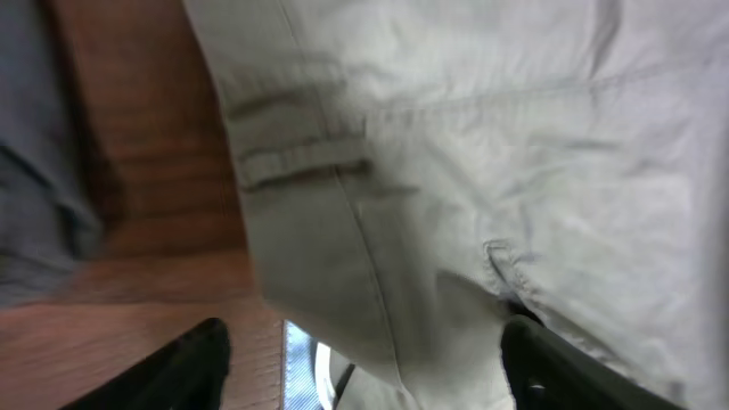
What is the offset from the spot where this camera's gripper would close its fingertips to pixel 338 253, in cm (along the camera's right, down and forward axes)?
(-1.1, -1.4, 5.5)

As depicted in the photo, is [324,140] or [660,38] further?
[660,38]

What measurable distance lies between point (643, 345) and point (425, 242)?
129 mm

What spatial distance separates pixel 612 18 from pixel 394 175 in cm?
15.8

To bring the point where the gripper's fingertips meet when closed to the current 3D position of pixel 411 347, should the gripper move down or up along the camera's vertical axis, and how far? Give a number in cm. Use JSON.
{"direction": "down", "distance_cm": 2.5}

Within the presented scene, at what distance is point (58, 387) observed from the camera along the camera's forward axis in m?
0.131

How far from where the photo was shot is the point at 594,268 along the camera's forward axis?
18.2cm

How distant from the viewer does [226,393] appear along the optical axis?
143 millimetres

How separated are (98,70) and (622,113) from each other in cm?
24.8

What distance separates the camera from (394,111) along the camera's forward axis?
166 millimetres

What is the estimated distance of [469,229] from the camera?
169 mm

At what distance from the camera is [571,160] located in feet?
0.609

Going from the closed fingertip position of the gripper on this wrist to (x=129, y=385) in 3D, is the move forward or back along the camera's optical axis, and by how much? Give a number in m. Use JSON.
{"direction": "back", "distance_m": 0.035}

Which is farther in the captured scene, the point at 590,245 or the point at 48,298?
the point at 590,245

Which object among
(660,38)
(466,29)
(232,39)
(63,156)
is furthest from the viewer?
(660,38)

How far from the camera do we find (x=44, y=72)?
0.134 metres

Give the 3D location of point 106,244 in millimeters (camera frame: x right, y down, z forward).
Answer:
(-99, 15, 138)

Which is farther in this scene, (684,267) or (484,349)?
(684,267)

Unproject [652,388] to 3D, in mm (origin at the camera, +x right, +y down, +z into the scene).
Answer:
(144, 93, 185)

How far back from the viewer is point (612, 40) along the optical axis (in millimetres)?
201

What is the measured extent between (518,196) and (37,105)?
0.196 meters

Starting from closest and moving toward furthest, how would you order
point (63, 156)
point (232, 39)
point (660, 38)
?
1. point (63, 156)
2. point (232, 39)
3. point (660, 38)

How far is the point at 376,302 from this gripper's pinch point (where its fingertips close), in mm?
56

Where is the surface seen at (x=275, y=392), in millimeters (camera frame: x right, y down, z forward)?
(-37, 75, 147)

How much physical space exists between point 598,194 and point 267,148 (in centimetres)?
16.5

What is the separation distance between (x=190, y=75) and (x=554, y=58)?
17.5 centimetres

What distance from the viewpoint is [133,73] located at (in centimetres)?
14.7
